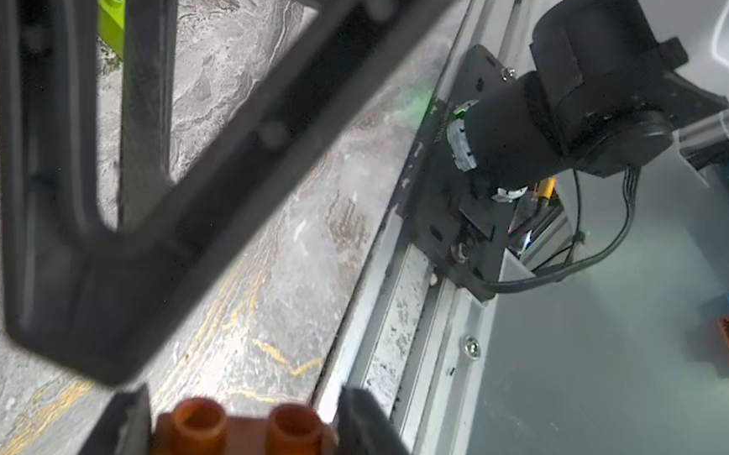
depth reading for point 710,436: 51 cm
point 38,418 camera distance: 21 cm
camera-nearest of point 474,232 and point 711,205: Point 474,232
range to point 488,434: 37 cm
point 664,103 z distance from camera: 33 cm
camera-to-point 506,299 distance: 41 cm
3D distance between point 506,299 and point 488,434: 8 cm
